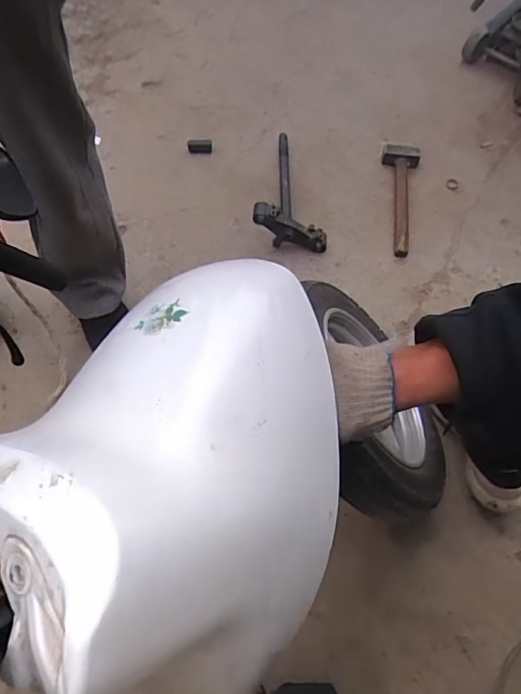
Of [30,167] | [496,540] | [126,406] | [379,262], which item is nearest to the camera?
[126,406]

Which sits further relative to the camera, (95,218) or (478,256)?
(478,256)

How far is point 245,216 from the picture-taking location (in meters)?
1.22

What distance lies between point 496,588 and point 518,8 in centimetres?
172.8

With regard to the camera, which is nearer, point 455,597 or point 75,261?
point 455,597

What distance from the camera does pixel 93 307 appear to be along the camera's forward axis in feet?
3.05

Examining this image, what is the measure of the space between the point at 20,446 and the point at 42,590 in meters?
0.09

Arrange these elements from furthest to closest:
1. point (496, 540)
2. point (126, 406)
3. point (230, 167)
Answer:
point (230, 167) → point (496, 540) → point (126, 406)

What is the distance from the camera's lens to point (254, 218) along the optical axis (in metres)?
1.06

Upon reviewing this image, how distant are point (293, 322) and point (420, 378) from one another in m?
0.12

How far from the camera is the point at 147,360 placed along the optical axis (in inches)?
13.37

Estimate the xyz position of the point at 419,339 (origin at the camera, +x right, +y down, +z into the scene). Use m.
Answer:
(0.152, -0.007, 0.468)

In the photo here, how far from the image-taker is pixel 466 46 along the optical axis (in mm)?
1572

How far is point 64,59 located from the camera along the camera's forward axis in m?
0.59

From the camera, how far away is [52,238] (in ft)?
2.58

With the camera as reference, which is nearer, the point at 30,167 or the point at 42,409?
the point at 30,167

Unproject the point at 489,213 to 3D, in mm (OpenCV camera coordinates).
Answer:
(574, -336, 1230)

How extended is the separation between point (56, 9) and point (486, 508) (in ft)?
3.10

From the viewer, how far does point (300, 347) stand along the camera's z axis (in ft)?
1.29

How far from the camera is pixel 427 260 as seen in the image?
3.705 feet

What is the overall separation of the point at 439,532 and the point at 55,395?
0.73 m

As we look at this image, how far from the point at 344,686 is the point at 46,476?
26.36 inches

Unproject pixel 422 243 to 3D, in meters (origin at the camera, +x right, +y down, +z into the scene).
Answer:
(0.379, -0.243, 1.146)
